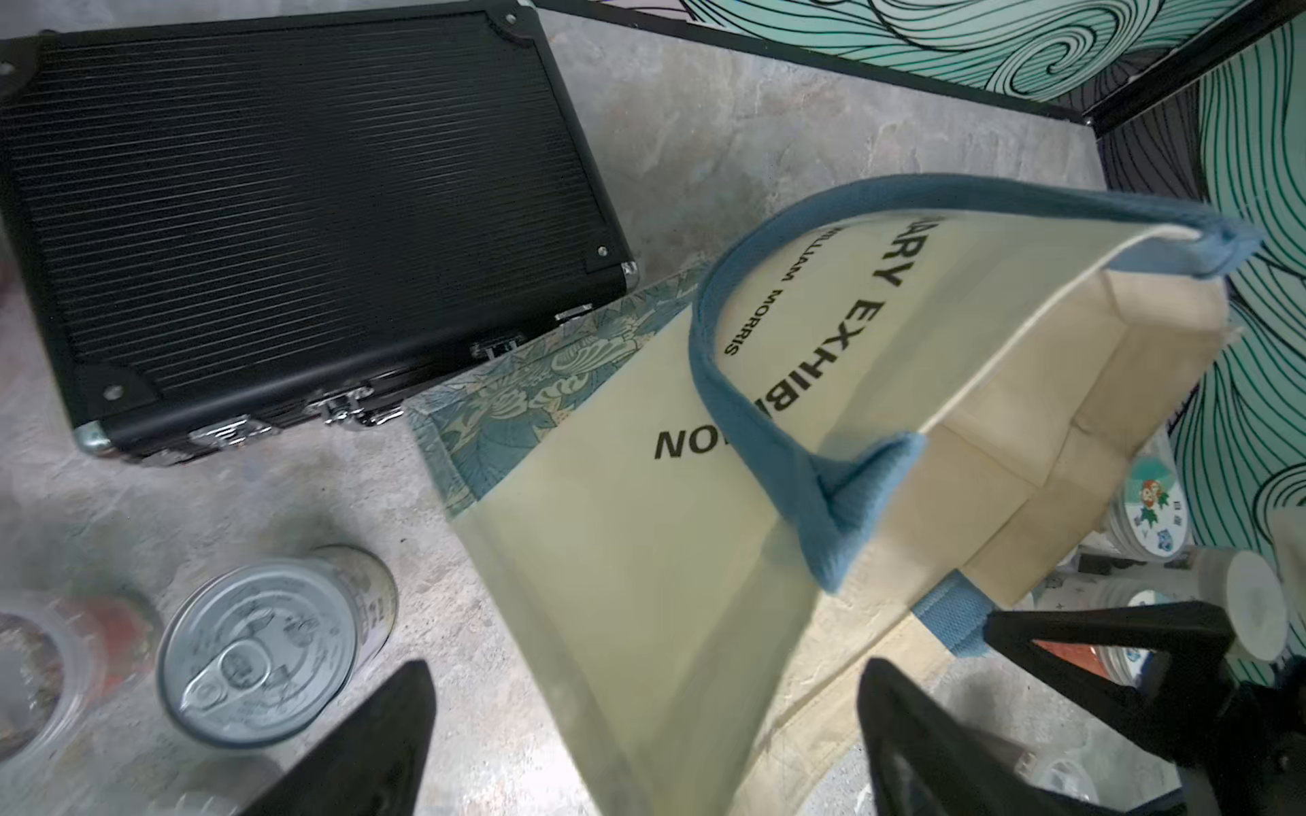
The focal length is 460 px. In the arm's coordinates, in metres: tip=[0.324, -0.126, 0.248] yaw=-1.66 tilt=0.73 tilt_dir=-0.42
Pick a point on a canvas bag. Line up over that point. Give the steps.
Canvas bag: pixel (646, 568)
Spot straight below the gripper: (601, 625)
Offset right in the picture: about 0.015 m
Offset up in the picture: about 0.015 m
Picture right, in the arm's axes = (cos(yaw), sin(yaw)) = (cos(-1.66), sin(-1.66)) = (-0.089, -0.996)
Picture up, in the arm's axes = (-sin(yaw), cos(yaw)) = (0.996, -0.089)
Move = offset right * picture right + offset up * picture up = 0.015 * (-0.089, -0.996) + 0.015 * (0.996, -0.089) = (0.014, -0.016) m
Target = tip + move = (0.324, -0.126) + (0.014, -0.016) = (0.338, -0.142) m
Length of the move = sqrt(0.014^2 + (-0.016)^2) = 0.021 m
Lined up before moving (within 0.02 m)? 0.021 >= 0.02, so no
